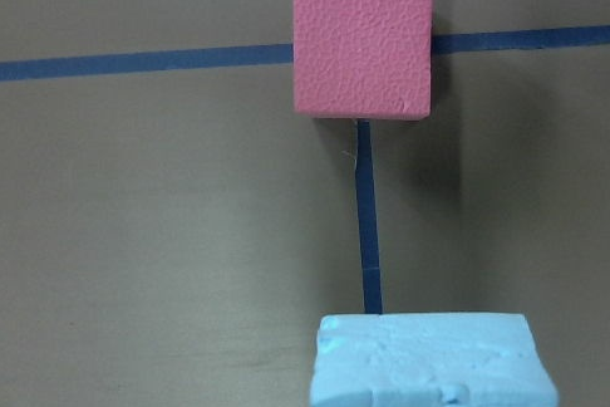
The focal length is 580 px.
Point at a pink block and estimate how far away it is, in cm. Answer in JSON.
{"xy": [360, 19], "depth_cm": 24.5}
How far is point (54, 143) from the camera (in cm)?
30.8
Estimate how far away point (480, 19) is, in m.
0.304
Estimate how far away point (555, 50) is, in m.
0.307
